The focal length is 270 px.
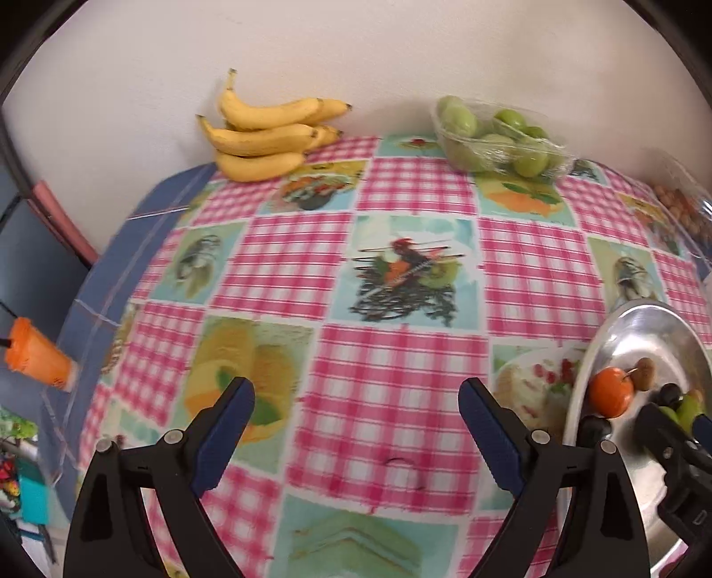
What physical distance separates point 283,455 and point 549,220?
321 mm

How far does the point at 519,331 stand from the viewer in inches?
6.94

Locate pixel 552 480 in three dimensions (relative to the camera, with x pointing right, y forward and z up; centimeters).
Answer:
(5.2, 4.6, -4.6)

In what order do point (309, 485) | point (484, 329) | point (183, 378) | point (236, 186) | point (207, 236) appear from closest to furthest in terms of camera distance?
point (309, 485), point (484, 329), point (183, 378), point (207, 236), point (236, 186)

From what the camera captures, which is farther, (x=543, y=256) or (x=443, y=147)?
(x=443, y=147)

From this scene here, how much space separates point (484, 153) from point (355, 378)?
26.6cm

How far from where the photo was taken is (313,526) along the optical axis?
133mm

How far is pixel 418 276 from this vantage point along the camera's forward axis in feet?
0.716

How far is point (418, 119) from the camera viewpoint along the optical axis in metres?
0.340

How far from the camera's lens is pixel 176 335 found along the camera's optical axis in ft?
0.774

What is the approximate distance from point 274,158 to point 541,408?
40.7 cm

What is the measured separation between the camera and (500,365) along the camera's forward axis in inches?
6.59

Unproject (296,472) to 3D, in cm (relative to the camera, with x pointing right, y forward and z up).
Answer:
(-3.9, 15.5, -11.2)

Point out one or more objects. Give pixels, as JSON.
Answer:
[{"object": "bowl", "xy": [659, 325]}, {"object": "orange cup", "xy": [36, 356]}]

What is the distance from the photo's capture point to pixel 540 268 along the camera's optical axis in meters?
0.198

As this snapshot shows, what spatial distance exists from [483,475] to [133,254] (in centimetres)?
55.0

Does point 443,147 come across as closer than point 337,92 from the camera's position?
Yes

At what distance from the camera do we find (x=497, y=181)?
26.6cm
